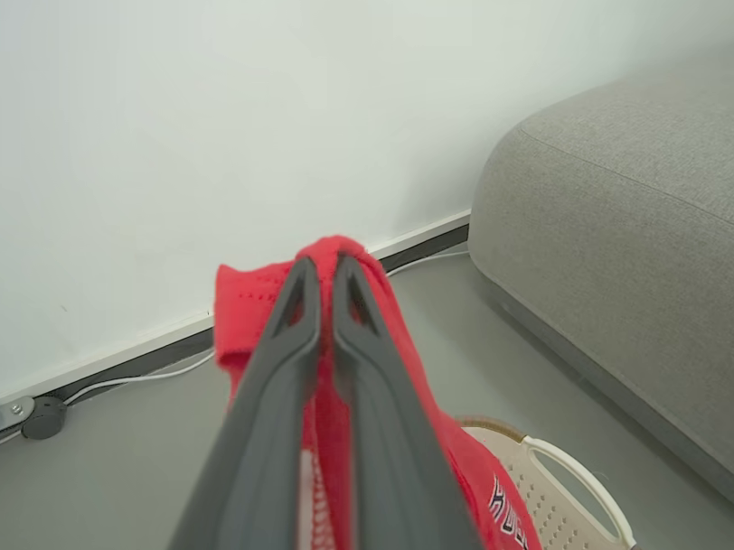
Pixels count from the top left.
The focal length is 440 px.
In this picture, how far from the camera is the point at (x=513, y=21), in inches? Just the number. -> 25
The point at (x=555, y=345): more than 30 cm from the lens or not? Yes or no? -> Yes.
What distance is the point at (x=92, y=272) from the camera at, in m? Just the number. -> 0.50
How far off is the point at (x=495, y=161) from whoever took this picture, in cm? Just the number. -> 56
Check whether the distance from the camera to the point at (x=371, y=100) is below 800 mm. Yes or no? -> Yes.
